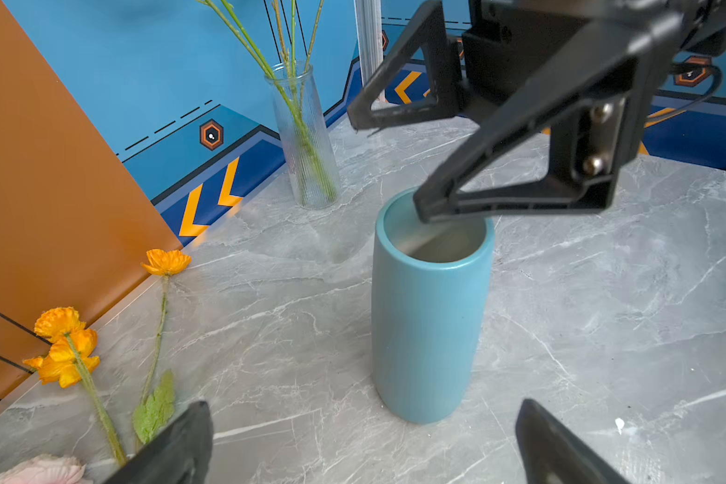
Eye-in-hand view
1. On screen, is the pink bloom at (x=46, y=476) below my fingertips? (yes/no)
Yes.
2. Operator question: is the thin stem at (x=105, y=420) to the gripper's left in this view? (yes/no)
yes
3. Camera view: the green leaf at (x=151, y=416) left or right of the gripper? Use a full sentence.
Relative to my fingers, the green leaf at (x=151, y=416) is on my left.
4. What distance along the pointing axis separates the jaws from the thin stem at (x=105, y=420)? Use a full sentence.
Looking down the gripper's axis, the fingertips are behind the thin stem at (x=105, y=420) by 166 mm.
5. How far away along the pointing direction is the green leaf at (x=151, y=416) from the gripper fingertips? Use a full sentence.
Measured along the approach axis, the fingertips are short of the green leaf at (x=151, y=416) by 162 mm.
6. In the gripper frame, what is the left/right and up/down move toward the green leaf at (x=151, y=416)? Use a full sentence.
The in-plane displacement from the gripper axis to the green leaf at (x=151, y=416) amounts to 227 mm to the left and 223 mm down.
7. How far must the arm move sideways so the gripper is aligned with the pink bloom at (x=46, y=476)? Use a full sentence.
The lateral move that lines the hand up with the pink bloom at (x=46, y=476) is 280 mm to the left.
